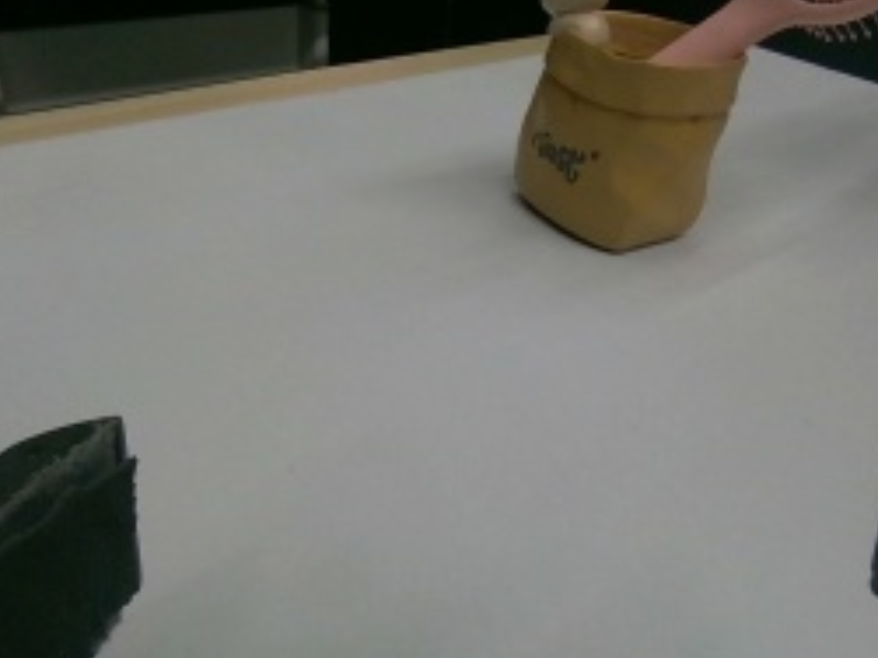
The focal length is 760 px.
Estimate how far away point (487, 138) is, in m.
0.41
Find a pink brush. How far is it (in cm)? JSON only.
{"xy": [732, 26], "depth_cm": 29.0}
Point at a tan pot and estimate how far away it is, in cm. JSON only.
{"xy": [624, 120], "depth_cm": 28.5}
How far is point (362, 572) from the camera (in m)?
0.18
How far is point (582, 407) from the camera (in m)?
0.24
